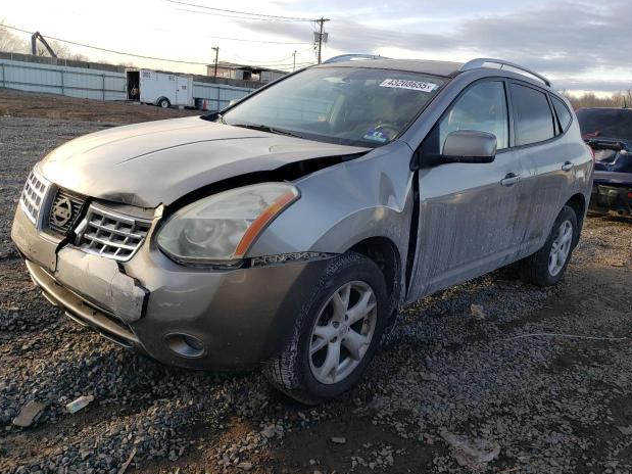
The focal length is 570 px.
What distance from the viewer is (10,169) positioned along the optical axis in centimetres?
806

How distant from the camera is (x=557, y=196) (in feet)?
15.6

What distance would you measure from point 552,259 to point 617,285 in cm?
96

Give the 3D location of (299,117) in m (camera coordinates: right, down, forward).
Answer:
(-0.11, -0.78, 3.73)

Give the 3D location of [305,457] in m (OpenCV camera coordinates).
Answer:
(-0.04, 0.96, 2.49)

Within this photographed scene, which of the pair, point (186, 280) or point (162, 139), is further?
point (162, 139)

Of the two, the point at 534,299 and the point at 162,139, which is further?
the point at 534,299

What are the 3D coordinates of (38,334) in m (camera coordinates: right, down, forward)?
(-1.57, 0.55, 3.22)

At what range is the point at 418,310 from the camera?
4.30 m

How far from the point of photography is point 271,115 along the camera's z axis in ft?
12.6

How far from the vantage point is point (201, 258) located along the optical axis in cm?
231

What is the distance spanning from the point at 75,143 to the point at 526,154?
10.0 ft

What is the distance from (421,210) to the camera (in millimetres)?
3123

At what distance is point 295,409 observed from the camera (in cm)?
283

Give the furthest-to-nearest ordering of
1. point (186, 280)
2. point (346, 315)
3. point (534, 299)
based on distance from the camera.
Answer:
point (534, 299) > point (346, 315) > point (186, 280)

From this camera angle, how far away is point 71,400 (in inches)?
105

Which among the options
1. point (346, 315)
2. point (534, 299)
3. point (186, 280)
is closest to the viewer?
point (186, 280)

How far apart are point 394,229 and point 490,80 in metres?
1.67

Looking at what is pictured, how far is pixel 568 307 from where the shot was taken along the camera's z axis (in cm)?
482

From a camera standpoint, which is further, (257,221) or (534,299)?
(534,299)

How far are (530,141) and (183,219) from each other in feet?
9.92

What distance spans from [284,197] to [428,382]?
1.48m

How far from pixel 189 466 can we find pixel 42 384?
907 mm
